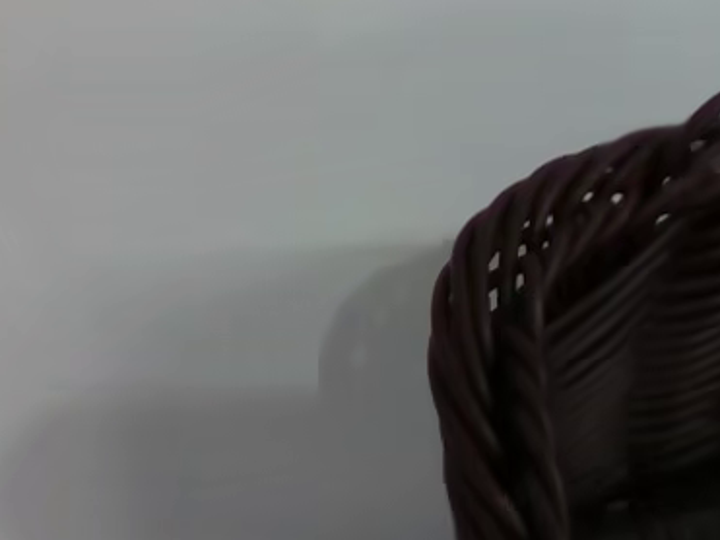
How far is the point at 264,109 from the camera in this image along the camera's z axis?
414 millimetres

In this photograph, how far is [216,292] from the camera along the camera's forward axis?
1.239 feet

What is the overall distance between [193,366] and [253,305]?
0.091 ft

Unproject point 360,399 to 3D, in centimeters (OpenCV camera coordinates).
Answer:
(0.0, 4.0, 36.9)

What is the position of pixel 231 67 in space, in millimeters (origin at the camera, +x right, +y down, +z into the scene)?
(-46, -73, 421)

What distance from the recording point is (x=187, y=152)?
1.318 feet

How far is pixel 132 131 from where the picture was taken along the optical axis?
0.403m

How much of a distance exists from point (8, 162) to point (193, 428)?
0.369 ft

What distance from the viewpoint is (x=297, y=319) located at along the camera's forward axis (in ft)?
1.238

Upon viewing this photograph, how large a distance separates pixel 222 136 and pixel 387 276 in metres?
0.076

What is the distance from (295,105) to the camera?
41.6 cm

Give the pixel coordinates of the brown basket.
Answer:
(668,412)

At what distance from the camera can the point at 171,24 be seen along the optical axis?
42.6 centimetres

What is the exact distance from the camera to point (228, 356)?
36.9cm

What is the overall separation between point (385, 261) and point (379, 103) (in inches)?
2.52
